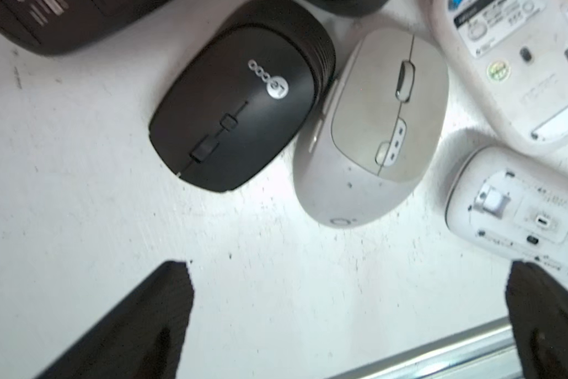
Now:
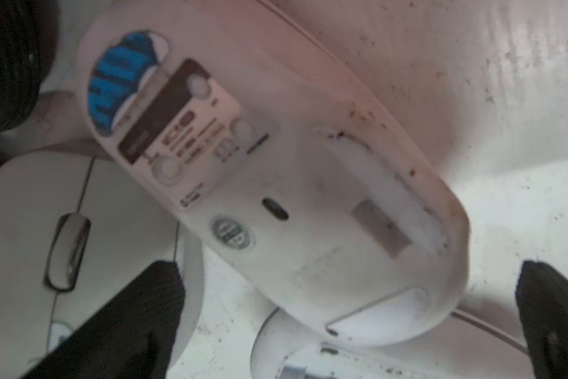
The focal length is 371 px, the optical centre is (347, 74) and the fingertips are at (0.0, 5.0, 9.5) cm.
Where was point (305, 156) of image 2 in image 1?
[554, 20]
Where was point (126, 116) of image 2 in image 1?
out of view
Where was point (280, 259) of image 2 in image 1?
[519, 86]
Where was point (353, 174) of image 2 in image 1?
out of view
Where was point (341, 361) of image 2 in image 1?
[515, 182]
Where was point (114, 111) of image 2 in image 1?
out of view
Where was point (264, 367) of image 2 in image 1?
[467, 191]
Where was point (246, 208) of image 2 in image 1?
[512, 53]
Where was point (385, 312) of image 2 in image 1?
out of view
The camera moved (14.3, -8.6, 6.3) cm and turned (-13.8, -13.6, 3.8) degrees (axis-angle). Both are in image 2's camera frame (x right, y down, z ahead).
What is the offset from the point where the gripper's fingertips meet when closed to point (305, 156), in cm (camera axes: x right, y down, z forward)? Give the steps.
Match in image 1: (554, 20)
Lens distortion: small
With the camera's turn undone = (554, 20) rotated by (13.8, 13.6, -3.8) degrees = (707, -120)
Shift in x = 707 - 305 = 402 px
Pixels from centre = 707 - 347 = 360 px
Depth = (focal length × move right - pixels from centre × move ahead) / shift = (371 × 14.3 - 360 × 6.3) / 402 = (5305.3 - 2268) / 402 = 3037.3 / 402 = 7.6 cm
Right of the camera = (x - centre x) × depth / focal length = (305 - 347) × 7.6 / 371 = -0.9 cm
Down from the camera = (y - centre y) × depth / focal length = (156 - 74) × 7.6 / 371 = 1.7 cm
Offset = (right, down, depth) - fingertips = (-0.9, 1.7, 7.6) - (0.0, 5.0, 9.5) = (-0.9, -3.3, -1.9) cm
Is that point where the fingertips would close? no
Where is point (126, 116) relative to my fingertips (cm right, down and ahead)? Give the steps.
Match in image 1: out of view, so can't triangulate
Depth ≈ 8.2 cm
Right of the camera = (x - centre x) × depth / focal length = (126 - 347) × 8.2 / 371 = -4.9 cm
Down from the camera = (y - centre y) × depth / focal length = (116 - 74) × 8.2 / 371 = 0.9 cm
Offset = (right, down, depth) - fingertips = (-4.9, 0.9, 8.2) - (0.0, 5.0, 9.5) = (-4.9, -4.1, -1.3) cm
Is that point where the fingertips would close? no
